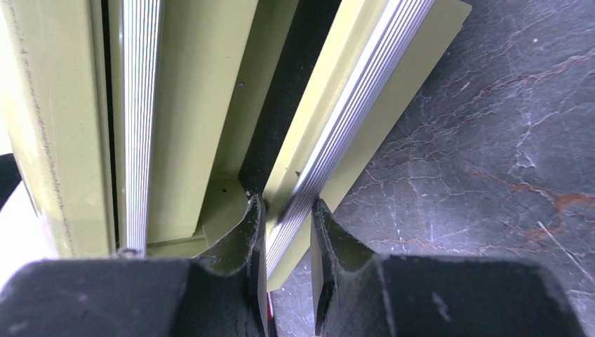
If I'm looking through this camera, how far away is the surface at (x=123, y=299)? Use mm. 31
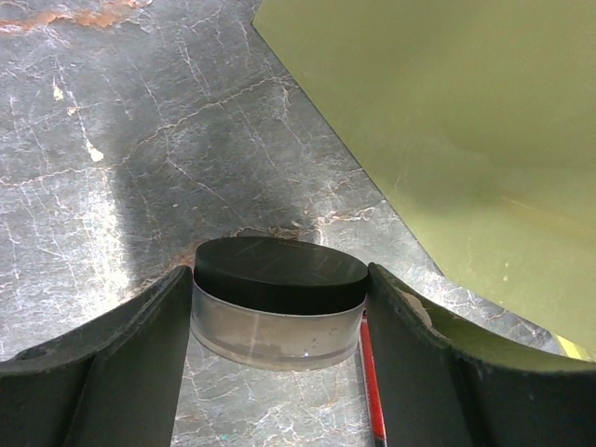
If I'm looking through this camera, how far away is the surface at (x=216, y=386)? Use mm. 182
